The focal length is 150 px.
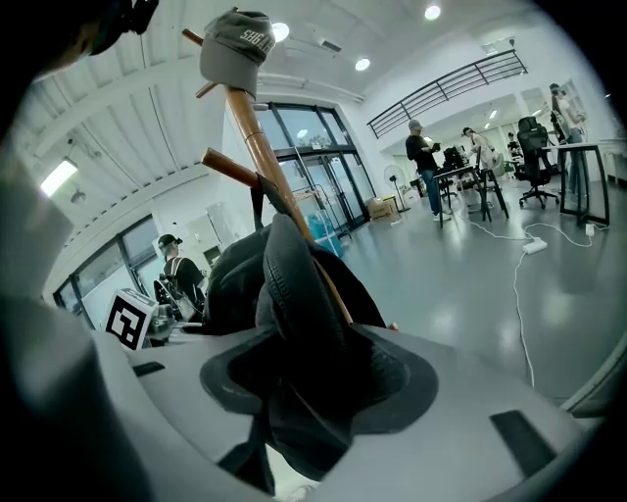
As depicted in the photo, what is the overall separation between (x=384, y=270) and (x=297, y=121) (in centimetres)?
473.4

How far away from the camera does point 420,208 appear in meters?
3.55

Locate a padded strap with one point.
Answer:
[294,314]

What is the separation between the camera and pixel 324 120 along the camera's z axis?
4065mm

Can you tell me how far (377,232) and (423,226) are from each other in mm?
1011

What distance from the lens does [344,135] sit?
14.993 ft

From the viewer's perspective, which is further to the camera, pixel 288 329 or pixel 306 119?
pixel 306 119

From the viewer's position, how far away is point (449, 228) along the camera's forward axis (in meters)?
1.69

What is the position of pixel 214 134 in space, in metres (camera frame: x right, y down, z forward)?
(-1.333, -1.533, 1.420)

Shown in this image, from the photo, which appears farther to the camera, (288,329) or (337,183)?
(337,183)

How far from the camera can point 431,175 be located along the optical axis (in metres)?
1.77

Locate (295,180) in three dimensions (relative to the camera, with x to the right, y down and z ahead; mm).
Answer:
(-487, -1727, 3418)

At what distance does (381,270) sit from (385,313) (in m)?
0.70

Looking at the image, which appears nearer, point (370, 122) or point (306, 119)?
point (306, 119)

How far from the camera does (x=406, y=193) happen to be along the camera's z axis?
15.315 ft

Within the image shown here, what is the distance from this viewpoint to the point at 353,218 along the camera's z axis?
4353mm

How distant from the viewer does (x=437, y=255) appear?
132.9 centimetres

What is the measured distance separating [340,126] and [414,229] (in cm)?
484.6
